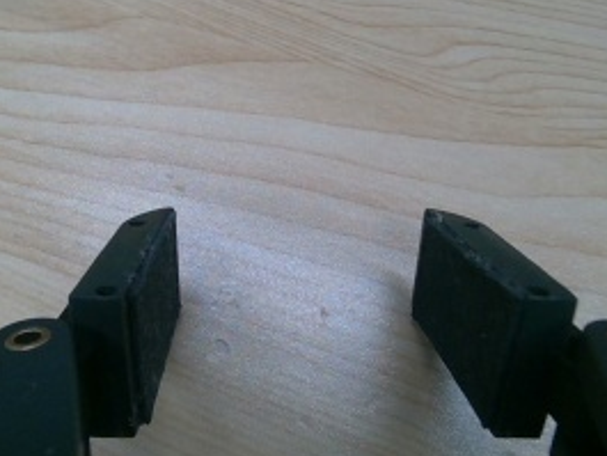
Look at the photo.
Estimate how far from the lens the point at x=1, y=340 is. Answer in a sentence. From where the picture was taken, the point at x=1, y=340 is about 6.1 cm away.
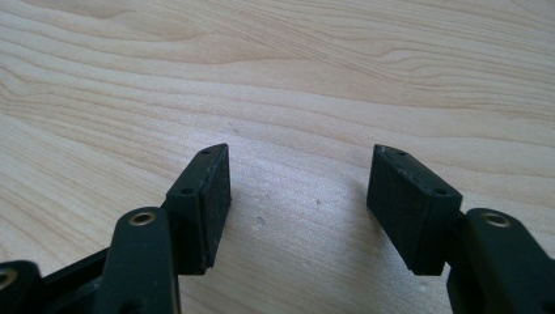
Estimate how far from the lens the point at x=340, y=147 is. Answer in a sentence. From where the picture was taken, the point at x=340, y=147 is about 12.4 cm away.
